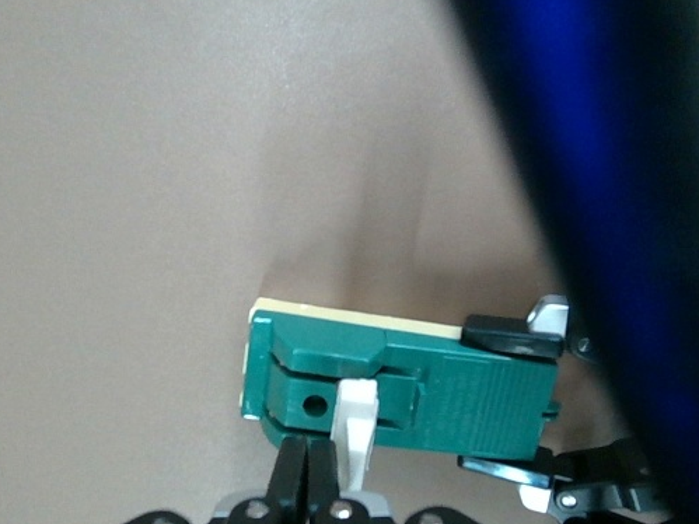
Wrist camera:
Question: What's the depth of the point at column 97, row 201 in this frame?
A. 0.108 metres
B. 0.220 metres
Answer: B.

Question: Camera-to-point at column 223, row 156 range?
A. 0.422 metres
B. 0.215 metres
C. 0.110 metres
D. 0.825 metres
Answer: B.

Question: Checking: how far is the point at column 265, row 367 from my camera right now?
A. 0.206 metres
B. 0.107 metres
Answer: A.

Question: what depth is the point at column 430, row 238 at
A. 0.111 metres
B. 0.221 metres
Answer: B.

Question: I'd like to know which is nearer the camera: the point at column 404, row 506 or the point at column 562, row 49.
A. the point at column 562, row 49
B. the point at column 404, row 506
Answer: A.

